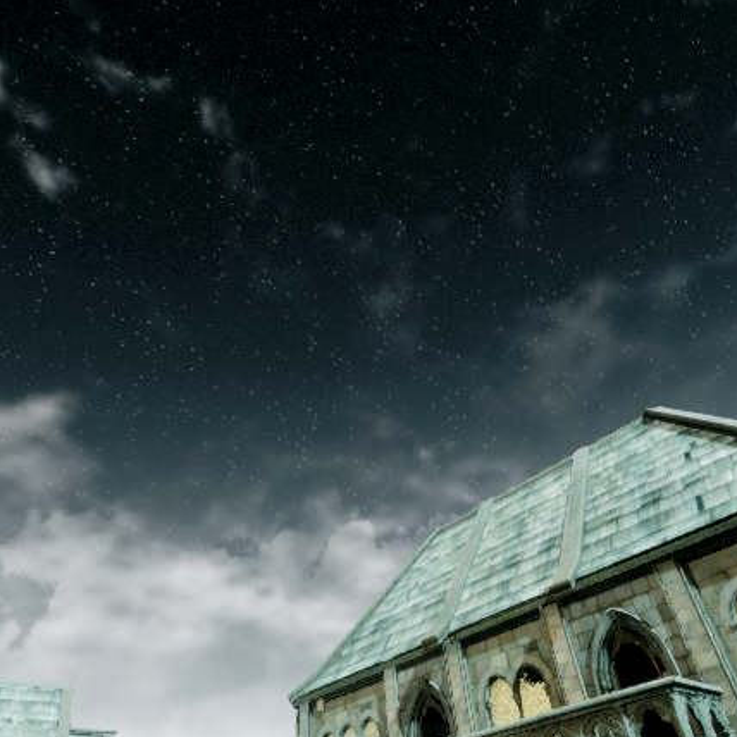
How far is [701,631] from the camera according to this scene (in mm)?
10893

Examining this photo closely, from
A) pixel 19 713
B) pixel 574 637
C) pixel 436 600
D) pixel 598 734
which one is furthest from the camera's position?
pixel 19 713

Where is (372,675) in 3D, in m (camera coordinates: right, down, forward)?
(0.18, 9.85, 17.09)

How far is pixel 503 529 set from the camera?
18885 millimetres

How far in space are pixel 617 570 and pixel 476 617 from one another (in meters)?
4.47

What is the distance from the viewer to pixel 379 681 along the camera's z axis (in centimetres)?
1701

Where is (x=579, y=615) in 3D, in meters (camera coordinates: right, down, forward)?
(5.20, 6.15, 13.01)

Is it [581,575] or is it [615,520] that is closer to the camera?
[581,575]

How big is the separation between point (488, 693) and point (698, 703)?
19.7ft

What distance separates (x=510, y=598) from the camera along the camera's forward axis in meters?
14.8

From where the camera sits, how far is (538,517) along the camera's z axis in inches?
701

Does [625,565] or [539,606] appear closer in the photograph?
[625,565]

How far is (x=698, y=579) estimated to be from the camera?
11497mm

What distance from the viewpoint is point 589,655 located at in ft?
40.6

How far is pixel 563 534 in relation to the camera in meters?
15.4

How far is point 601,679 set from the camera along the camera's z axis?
1201 centimetres

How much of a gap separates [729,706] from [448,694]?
7.19 meters

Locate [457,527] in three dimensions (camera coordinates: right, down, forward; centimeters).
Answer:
(371, 672, 2228)

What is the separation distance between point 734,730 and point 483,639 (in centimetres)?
643

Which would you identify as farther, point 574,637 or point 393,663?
point 393,663

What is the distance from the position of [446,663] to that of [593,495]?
6626 mm

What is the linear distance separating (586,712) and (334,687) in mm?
10556

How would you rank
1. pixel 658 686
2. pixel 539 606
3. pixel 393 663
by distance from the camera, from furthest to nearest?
1. pixel 393 663
2. pixel 539 606
3. pixel 658 686
